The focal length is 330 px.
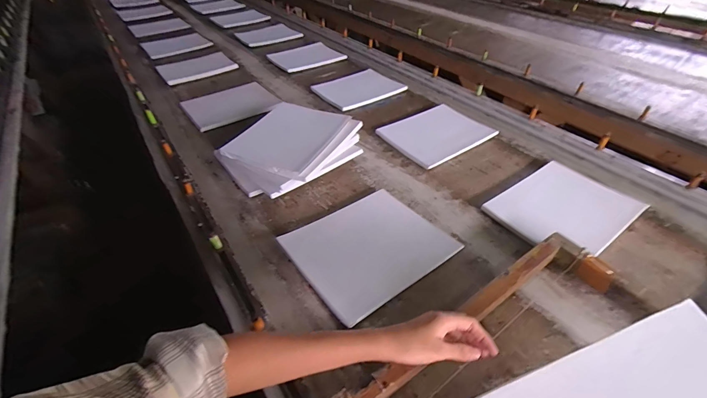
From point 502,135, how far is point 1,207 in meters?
1.246

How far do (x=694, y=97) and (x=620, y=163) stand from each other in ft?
2.535

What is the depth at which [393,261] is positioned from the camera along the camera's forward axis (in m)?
0.615

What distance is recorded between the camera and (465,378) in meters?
0.474

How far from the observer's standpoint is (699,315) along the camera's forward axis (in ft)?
1.142

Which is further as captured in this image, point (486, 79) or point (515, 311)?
point (486, 79)

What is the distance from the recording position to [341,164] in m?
0.840

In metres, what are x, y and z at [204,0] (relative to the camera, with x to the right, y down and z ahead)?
(-1.066, -1.414, 2.368)

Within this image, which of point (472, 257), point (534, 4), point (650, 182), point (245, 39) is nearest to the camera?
point (472, 257)

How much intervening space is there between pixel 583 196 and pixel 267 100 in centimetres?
101.1

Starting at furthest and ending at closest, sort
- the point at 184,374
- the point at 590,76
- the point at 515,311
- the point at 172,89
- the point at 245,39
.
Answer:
the point at 245,39 > the point at 590,76 > the point at 172,89 > the point at 515,311 > the point at 184,374

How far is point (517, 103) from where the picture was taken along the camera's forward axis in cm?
135.0

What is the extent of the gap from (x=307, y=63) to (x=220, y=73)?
13.81 inches

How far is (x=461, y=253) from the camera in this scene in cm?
63.4

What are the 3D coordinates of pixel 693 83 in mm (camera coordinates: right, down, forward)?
(1310, -445, 1281)

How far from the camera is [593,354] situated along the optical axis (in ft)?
1.188

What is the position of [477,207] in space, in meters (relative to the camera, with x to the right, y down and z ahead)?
(0.274, 0.019, 0.737)

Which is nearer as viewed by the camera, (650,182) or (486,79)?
(650,182)

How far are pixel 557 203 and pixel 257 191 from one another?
0.662 meters

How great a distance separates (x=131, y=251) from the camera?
1.415 m

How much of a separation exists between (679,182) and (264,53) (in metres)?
1.474

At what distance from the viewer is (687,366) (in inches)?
12.98

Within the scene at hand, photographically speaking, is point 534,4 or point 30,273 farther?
point 534,4
